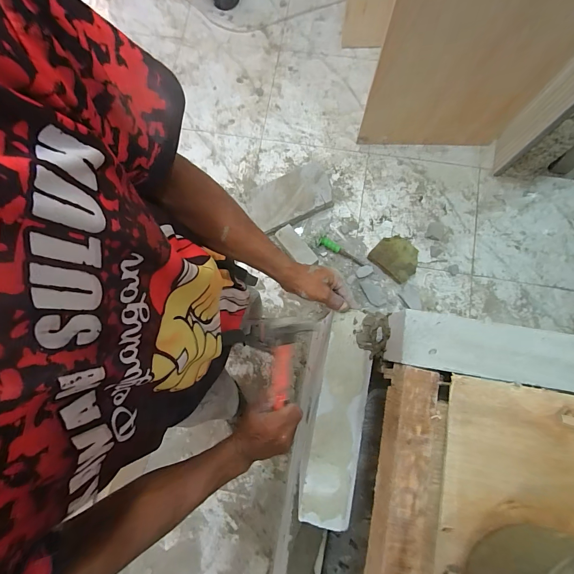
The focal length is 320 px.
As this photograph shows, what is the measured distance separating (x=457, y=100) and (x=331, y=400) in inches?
46.90

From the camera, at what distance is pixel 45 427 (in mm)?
211

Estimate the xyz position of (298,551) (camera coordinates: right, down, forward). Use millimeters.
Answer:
(24, 541, 653)

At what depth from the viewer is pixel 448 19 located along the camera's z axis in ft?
2.847

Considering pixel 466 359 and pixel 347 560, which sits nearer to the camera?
pixel 466 359

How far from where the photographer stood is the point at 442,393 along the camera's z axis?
0.464 meters

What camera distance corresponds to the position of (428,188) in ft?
4.564

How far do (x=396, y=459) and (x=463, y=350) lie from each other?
0.166m

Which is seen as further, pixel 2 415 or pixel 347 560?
pixel 347 560

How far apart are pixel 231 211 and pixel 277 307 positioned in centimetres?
95.0

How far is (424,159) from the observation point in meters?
1.411

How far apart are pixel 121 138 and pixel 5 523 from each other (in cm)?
27.9

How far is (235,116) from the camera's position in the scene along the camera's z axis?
1.478 meters

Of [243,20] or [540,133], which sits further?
[243,20]

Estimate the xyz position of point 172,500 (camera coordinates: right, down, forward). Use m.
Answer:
(-0.144, 0.268, 0.402)

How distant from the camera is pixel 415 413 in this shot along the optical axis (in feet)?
1.320

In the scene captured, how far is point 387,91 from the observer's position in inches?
44.61

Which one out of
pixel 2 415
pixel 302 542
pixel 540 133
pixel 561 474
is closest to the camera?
pixel 2 415

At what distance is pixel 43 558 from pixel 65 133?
358mm

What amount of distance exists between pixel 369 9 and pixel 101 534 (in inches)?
79.33

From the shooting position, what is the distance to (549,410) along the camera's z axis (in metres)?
0.396

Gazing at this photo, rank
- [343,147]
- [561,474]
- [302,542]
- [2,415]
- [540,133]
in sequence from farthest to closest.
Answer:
[343,147] > [540,133] > [302,542] > [561,474] > [2,415]

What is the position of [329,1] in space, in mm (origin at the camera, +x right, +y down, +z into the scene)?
(205, -1366, 1529)
